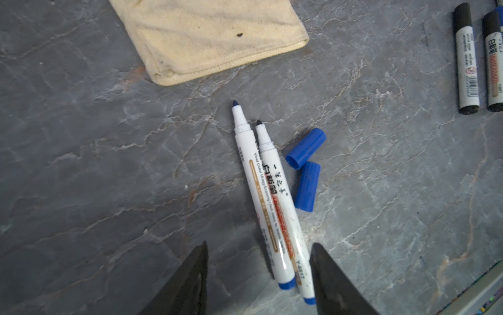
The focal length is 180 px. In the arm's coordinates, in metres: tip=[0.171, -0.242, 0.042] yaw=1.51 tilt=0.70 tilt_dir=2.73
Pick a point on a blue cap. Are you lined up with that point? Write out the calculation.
Blue cap: at (313, 140)
Spot straight below the gripper: (240, 241)
Offset right in the picture: about 0.053 m
Offset up in the picture: about 0.067 m
Picture right, in the arm's axes = (cos(yaw), sin(yaw)) = (cos(1.51), sin(1.51)) = (0.061, 0.998)
Picture up, in the arm's axes = (-sin(yaw), cos(yaw)) = (-0.998, 0.061)
Move = offset right * picture right + offset up * picture up = 0.053 * (0.061, 0.998) + 0.067 * (-0.998, 0.061) = (-0.064, 0.057) m
Goal = tip + move = (0.171, -0.242) + (-0.064, 0.057) = (0.107, -0.185) m
Length of the move = sqrt((-0.064)^2 + 0.057^2) = 0.086 m
Lined up (within 0.02 m)? 0.086 >= 0.02, so no
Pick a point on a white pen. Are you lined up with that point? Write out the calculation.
White pen: at (282, 266)
Spot straight below the gripper: (240, 241)
Offset right in the picture: about 0.025 m
Offset up in the picture: about -0.013 m
Picture right, in the arm's axes = (cos(yaw), sin(yaw)) = (cos(1.51), sin(1.51)) = (0.061, 0.998)
Picture up, in the arm's axes = (-sin(yaw), cos(yaw)) = (-0.998, 0.061)
Move = offset right * picture right + offset up * picture up = 0.025 * (0.061, 0.998) + (-0.013) * (-0.998, 0.061) = (0.014, 0.024) m
Goal = tip + move = (0.171, -0.242) + (0.014, 0.024) = (0.185, -0.218) m
Length of the move = sqrt(0.014^2 + 0.024^2) = 0.028 m
Lined up (within 0.02 m)? 0.028 >= 0.02, so no
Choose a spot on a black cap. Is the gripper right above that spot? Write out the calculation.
Black cap: at (462, 11)
Spot straight below the gripper: (240, 241)
Offset right in the picture: about 0.276 m
Offset up in the picture: about 0.237 m
Picture right, in the arm's axes = (cos(yaw), sin(yaw)) = (cos(1.51), sin(1.51)) = (0.061, 0.998)
Picture up, in the arm's axes = (-sin(yaw), cos(yaw)) = (-0.998, 0.061)
Move = offset right * picture right + offset up * picture up = 0.276 * (0.061, 0.998) + 0.237 * (-0.998, 0.061) = (-0.220, 0.290) m
Goal = tip + move = (0.171, -0.242) + (-0.220, 0.290) = (-0.049, 0.048) m
Length of the move = sqrt((-0.220)^2 + 0.290^2) = 0.364 m
Lined up (within 0.02 m)? 0.364 >= 0.02, so no
